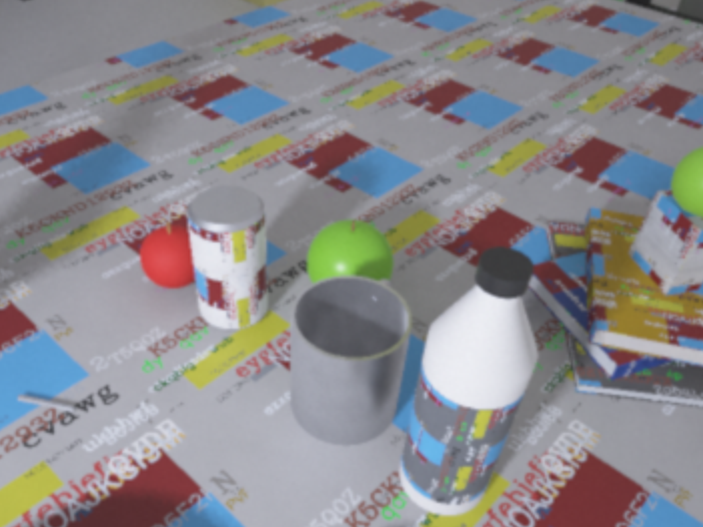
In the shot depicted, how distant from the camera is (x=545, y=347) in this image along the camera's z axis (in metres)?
0.62

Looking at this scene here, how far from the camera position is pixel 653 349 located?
22.85 inches

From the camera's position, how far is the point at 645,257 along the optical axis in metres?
0.64

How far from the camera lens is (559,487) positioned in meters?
0.51

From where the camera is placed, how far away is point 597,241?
676mm

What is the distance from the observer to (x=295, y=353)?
1.599 feet
